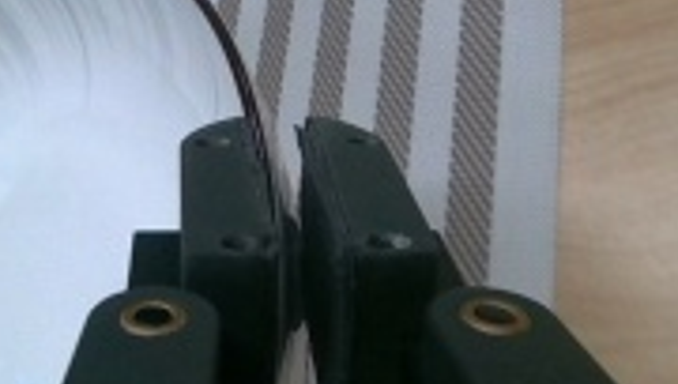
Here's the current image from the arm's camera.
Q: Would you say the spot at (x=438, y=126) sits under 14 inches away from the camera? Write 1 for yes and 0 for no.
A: 1
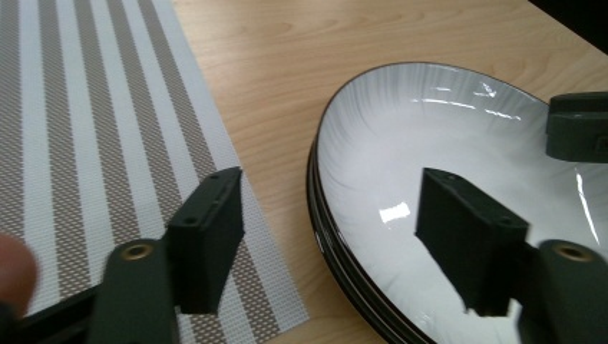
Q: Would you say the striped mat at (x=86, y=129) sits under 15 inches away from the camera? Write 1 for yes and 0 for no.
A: 1
